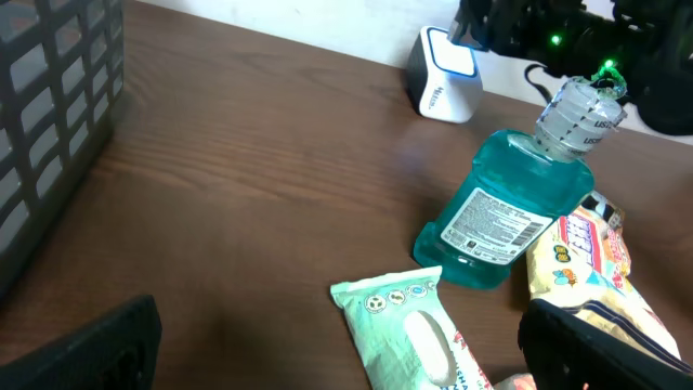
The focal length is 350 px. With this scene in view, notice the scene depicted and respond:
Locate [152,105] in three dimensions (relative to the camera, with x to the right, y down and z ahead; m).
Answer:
(-0.193, -0.088, 0.342)

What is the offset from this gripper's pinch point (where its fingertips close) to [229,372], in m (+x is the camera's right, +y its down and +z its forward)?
(-0.069, 0.069, 0.107)

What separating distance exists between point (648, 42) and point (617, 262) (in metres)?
0.19

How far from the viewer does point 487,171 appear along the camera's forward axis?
0.759ft

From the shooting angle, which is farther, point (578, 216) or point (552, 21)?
point (578, 216)

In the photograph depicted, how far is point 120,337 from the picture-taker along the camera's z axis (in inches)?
3.05

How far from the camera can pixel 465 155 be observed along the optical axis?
0.45 meters

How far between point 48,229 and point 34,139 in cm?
8.6

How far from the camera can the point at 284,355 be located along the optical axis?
217 mm

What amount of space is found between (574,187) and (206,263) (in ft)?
0.81

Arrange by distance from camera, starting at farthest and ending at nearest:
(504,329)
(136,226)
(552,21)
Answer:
(552,21)
(504,329)
(136,226)

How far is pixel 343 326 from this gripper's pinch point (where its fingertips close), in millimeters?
158

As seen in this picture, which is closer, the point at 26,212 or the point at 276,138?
the point at 26,212

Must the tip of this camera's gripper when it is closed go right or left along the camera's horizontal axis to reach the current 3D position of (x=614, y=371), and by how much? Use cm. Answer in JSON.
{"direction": "right", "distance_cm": 5.0}

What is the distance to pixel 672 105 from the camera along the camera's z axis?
25.9 cm

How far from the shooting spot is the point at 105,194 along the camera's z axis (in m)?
0.26

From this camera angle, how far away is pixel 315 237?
28.9cm

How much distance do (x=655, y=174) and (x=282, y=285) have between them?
0.68 meters

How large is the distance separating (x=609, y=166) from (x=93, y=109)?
2.221ft

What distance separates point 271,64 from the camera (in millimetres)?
469

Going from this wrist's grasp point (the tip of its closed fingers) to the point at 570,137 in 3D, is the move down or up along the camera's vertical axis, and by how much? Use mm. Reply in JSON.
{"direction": "up", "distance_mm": 67}

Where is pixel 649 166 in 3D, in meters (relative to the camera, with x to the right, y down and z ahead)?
(0.530, -0.051, 0.615)

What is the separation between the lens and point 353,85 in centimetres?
49.7

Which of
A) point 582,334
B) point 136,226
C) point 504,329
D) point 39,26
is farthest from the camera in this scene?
point 504,329

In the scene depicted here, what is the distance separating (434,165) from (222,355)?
0.991ft

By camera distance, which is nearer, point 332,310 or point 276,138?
point 332,310

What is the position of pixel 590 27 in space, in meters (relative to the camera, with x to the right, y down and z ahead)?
(0.211, -0.146, 0.304)
